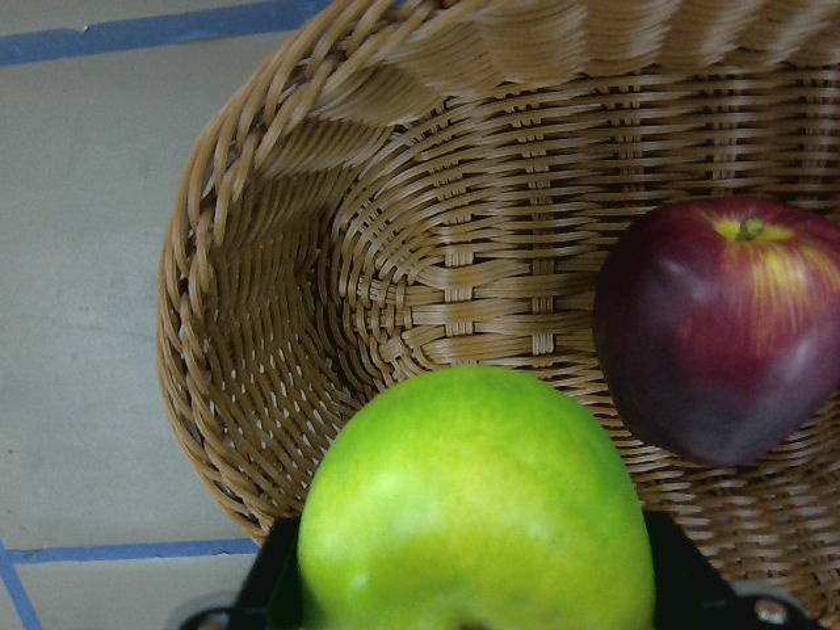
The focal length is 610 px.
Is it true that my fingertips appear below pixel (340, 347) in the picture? Yes.
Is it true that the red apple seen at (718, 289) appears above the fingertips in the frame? Yes.
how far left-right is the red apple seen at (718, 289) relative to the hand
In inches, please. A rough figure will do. Right 3 inches.
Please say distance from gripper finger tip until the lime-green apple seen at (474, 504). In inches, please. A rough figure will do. About 2 inches.
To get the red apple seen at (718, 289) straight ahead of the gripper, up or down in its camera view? Up.
